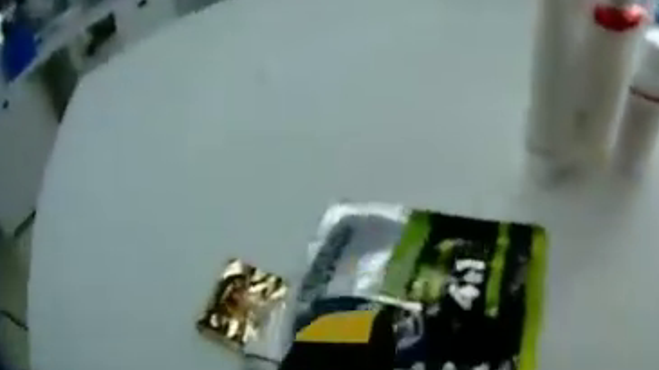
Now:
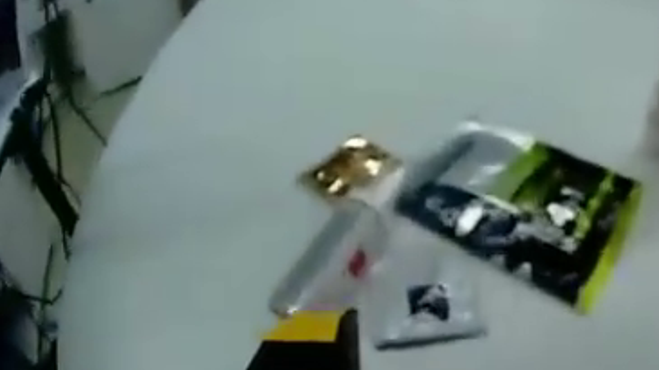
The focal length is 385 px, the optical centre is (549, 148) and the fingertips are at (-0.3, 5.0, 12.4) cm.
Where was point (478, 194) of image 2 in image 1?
[371, 297]
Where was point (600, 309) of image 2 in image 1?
out of view
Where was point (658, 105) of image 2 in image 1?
[535, 132]
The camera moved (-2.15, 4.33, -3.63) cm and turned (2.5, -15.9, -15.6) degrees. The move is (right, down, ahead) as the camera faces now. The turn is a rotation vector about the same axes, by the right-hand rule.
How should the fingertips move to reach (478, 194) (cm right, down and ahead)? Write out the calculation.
In image 1: (371, 297)
Lens distortion: too large to triangulate
Depth ≈ 26.1 cm
Right of the camera = (x - centre x) × depth / focal length = (478 - 549) × 26.1 / 385 = -4.8 cm
Down from the camera = (y - centre y) × depth / focal length = (194 - 148) × 26.1 / 385 = 3.1 cm
From the fingertips = (right, down, depth) - fingertips = (-4.8, 3.1, 26.1) - (-0.3, 5.0, 12.4) = (-4.5, -1.9, 13.7) cm
If I closed now, would that point be between the fingertips? no
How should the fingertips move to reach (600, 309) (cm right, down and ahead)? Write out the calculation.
In image 1: out of view, so can't triangulate
Depth ≈ 20.8 cm
Right of the camera ≈ 2.9 cm
Down from the camera ≈ 9.4 cm
From the fingertips = (right, down, depth) - fingertips = (2.9, 9.4, 20.8) - (-0.3, 5.0, 12.4) = (3.2, 4.4, 8.4) cm
If I closed now, would that point be between the fingertips? no
